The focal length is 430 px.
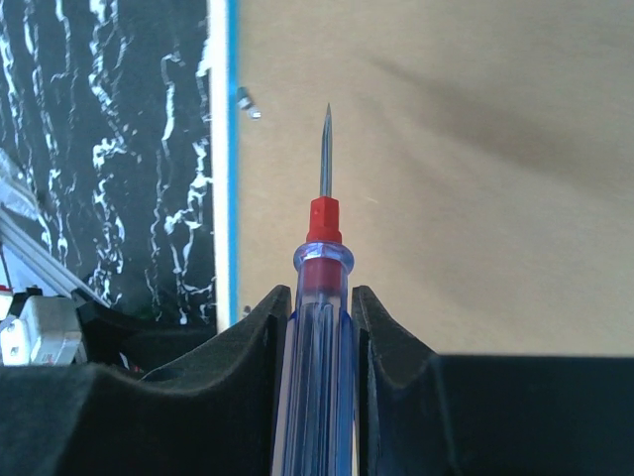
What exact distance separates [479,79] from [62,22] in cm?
36.8

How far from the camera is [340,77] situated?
9.34 inches

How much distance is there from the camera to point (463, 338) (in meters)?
0.25

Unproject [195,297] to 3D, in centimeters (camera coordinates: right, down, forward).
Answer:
(-11.8, 5.8, 42.6)

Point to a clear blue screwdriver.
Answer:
(323, 238)

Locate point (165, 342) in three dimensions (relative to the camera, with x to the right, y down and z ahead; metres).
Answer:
(-0.132, 0.092, 0.384)

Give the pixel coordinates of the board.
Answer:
(516, 149)

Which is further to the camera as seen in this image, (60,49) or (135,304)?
(135,304)

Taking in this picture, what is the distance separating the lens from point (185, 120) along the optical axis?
0.34 m

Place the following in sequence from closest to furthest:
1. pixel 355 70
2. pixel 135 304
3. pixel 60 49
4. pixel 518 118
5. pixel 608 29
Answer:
1. pixel 608 29
2. pixel 518 118
3. pixel 355 70
4. pixel 60 49
5. pixel 135 304

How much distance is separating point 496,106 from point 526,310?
0.11 metres

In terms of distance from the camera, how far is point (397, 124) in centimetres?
22.7

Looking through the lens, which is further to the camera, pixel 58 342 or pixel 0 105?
pixel 0 105

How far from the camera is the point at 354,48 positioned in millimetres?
226

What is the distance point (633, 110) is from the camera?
0.544 ft

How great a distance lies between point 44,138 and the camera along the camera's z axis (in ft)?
1.58

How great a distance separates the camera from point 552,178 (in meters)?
0.19

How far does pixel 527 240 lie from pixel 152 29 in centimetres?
29.7

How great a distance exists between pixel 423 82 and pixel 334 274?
0.12m
